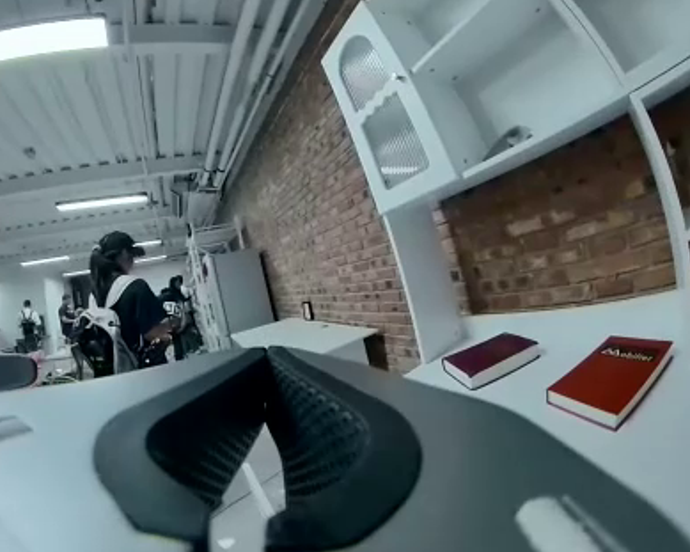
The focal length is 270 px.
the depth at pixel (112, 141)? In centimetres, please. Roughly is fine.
177 cm.
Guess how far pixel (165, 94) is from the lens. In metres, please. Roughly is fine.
1.52 m.
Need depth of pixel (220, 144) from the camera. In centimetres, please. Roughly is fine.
213 cm.
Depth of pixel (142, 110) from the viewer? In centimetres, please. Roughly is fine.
158 cm.
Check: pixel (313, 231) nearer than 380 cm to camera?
Yep.
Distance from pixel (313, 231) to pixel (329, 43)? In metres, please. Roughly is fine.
1.13 m.
